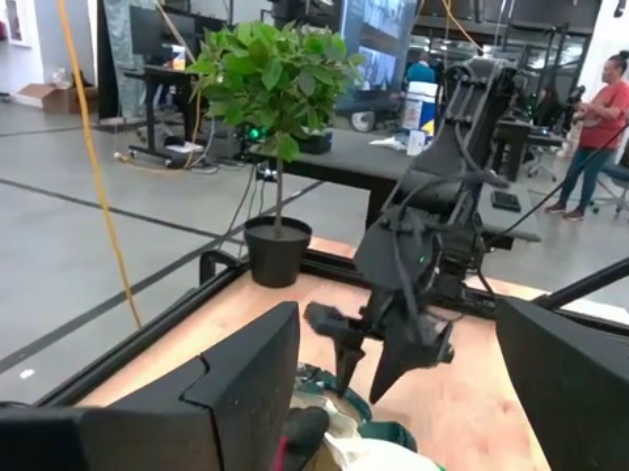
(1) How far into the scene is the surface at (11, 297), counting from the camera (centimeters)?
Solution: Its depth is about 223.5 cm.
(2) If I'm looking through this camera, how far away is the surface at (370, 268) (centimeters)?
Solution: It's roughly 40.3 cm from the lens.
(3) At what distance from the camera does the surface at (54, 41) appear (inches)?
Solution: 226.5 in.
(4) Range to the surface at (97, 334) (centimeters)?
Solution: The depth is 201.8 cm.
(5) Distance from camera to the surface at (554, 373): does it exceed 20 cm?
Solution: no
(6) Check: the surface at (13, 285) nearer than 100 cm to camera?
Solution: no
